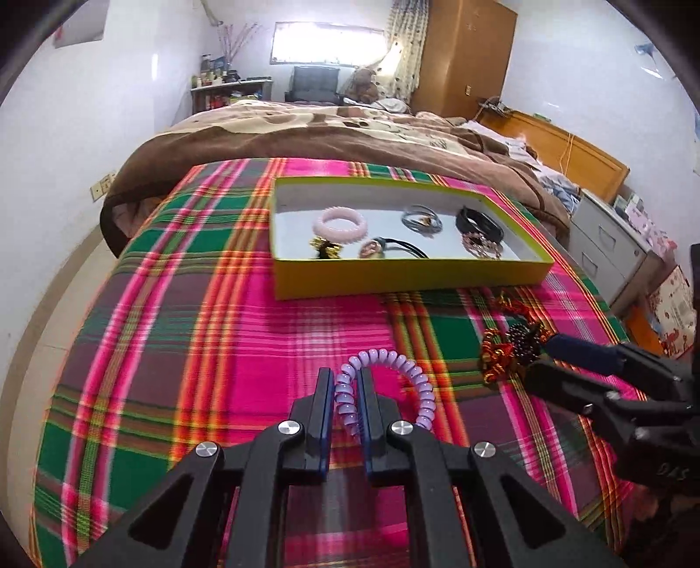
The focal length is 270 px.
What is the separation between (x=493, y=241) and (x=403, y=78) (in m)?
2.867

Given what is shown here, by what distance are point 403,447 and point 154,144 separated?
0.930 metres

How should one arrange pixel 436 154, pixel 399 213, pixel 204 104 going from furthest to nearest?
pixel 204 104 > pixel 436 154 > pixel 399 213

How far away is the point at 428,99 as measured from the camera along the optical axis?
187.1 centimetres

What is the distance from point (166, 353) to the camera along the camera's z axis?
0.450ft

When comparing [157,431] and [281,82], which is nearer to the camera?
[157,431]

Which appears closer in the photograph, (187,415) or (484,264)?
(187,415)

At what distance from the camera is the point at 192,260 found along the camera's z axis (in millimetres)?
196

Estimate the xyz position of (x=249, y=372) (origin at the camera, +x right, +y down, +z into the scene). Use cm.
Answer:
(-5.5, 3.7, 14.1)

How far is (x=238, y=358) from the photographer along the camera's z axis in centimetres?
14.5

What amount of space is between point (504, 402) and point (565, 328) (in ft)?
0.449

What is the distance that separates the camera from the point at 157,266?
186 mm

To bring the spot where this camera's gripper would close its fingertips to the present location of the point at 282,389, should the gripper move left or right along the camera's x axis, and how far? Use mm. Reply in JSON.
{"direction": "left", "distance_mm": 34}

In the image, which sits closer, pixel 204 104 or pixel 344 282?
pixel 344 282

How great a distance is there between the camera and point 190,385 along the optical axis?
128 mm

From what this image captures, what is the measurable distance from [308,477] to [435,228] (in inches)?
10.50

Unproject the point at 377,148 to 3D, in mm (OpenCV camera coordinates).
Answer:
(93, -482, 717)

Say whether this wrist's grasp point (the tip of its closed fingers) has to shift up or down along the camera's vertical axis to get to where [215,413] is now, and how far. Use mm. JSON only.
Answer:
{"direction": "down", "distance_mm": 22}

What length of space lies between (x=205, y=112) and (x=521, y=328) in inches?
51.24

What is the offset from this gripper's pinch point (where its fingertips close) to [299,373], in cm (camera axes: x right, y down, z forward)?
(-2.7, 0.3, 1.6)

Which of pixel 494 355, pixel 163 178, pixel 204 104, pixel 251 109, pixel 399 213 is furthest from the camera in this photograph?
pixel 204 104

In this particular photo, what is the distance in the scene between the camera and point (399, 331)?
0.577ft

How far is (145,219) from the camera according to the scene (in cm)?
66.2

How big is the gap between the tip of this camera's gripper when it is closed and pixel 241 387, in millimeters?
58

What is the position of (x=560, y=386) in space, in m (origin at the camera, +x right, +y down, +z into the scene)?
(0.099, 0.037, 0.091)

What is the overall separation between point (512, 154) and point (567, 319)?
1524 mm

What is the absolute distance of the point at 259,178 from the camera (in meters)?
0.327
